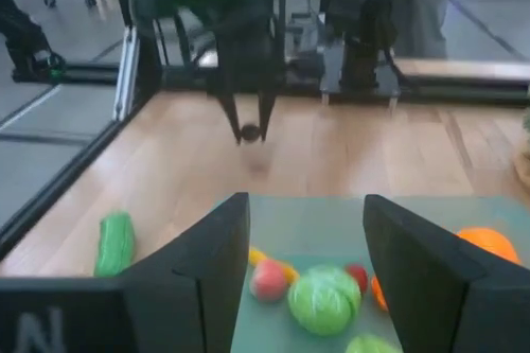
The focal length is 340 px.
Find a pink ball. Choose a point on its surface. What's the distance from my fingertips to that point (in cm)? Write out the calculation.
Where the fingertips would meet: pixel (306, 217), depth ≈ 10.9 cm
Pink ball: pixel (268, 285), depth ≈ 27.5 cm
Forward = object depth - fingertip depth = 27.5 - 10.9 = 16.6 cm
Right of the fingertips ≈ -1.4 cm
Down from the fingertips ≈ 8.3 cm
Distance = √(forward² + right² + down²) = √(16.6² + (-1.4)² + 8.3²) = 18.6 cm
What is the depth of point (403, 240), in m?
0.079
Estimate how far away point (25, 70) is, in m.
0.630
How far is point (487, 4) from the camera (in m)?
3.818
